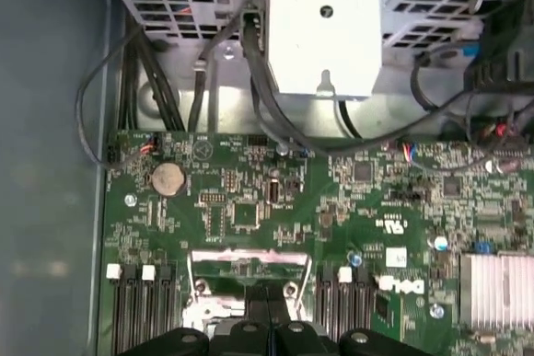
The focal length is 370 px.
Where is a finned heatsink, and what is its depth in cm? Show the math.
Pixel: (499, 291)
Edge pixels: (501, 256), (501, 327)
Span in pixels = 327 - 256 = 71 px
Real span ≈ 4.2 cm
Depth = focal length × real span / span in pixels = 370 × 4.2 / 71 = 21.9 cm
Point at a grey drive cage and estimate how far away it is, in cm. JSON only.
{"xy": [323, 18], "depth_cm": 15.4}
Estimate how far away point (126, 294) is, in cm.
22.2
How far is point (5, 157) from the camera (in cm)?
13.1
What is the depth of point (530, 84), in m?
0.164
